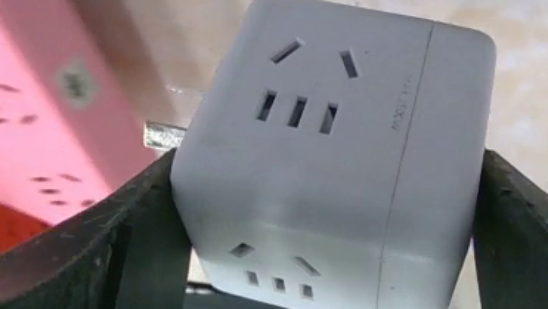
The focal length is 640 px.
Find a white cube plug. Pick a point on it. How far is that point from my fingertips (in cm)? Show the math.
Where the fingertips would meet: pixel (336, 159), depth ≈ 14.9 cm
White cube plug: pixel (324, 173), depth ≈ 11.6 cm
Ahead = object depth - fingertip depth = 11.6 - 14.9 = -3.3 cm
Right of the fingertips ≈ -0.1 cm
Down from the fingertips ≈ -0.2 cm
Straight-line distance = √(ahead² + right² + down²) = √((-3.3)² + (-0.1)² + (-0.2)²) = 3.3 cm
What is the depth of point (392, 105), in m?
0.12
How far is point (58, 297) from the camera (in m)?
0.07
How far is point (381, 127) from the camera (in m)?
0.12
